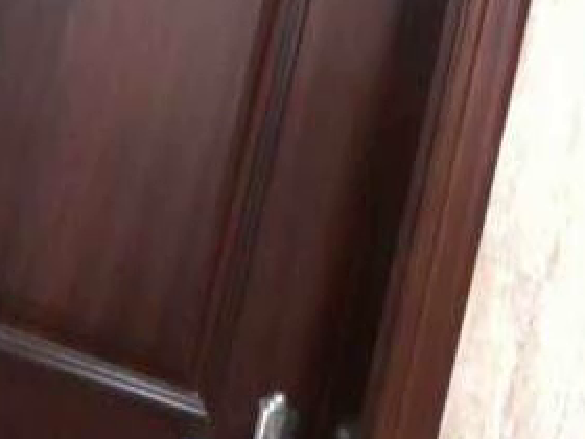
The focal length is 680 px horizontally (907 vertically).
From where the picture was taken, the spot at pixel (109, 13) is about 26.5 inches away.
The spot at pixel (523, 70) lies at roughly 28.1 inches from the camera.
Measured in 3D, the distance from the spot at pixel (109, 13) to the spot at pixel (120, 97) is 2.4 inches.
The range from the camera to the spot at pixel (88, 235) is 26.1 inches.
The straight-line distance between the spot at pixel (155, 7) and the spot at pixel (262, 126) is 5.5 inches.
